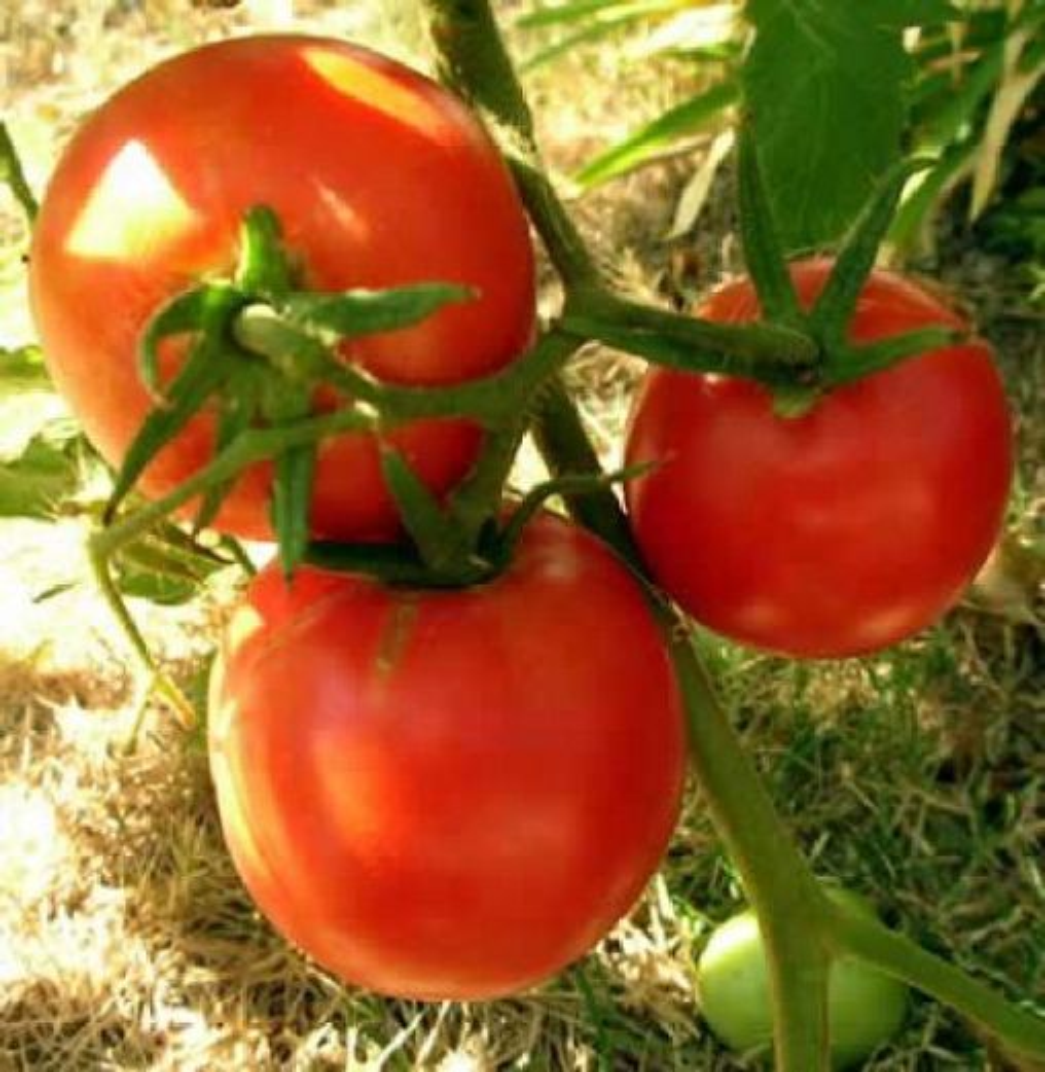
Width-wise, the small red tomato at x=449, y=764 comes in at 7 centimeters.
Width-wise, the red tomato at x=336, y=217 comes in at 7 centimeters.
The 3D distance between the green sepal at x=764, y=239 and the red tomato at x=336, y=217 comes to 7 centimeters.
